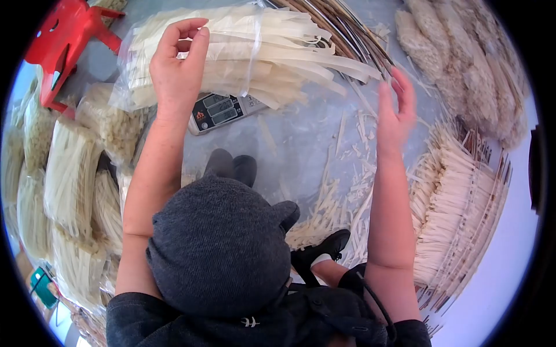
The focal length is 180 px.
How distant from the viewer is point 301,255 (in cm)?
64.9

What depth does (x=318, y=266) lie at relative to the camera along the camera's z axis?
1.813 ft

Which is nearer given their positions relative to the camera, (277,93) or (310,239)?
(277,93)

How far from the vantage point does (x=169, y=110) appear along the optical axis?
0.556 ft

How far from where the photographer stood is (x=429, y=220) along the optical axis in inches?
26.55

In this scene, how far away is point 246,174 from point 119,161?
400mm

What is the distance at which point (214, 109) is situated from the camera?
45.6cm

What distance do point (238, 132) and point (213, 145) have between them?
85mm

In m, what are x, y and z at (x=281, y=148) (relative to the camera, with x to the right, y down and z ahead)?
(0.029, -0.068, 0.561)

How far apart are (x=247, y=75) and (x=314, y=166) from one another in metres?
0.41

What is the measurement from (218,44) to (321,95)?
0.41m

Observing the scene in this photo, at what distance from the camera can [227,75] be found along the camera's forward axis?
0.28 metres

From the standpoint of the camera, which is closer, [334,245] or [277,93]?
[277,93]

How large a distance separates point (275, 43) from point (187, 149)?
404 mm

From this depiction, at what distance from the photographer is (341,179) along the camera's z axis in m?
0.63

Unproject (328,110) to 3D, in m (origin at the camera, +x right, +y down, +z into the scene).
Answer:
(0.195, -0.208, 0.566)

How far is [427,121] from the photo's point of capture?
66.1cm

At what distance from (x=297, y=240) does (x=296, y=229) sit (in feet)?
0.18

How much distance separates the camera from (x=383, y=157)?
229mm

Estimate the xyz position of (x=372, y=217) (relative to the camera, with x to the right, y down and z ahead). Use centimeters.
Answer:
(18.0, 8.4, 27.5)
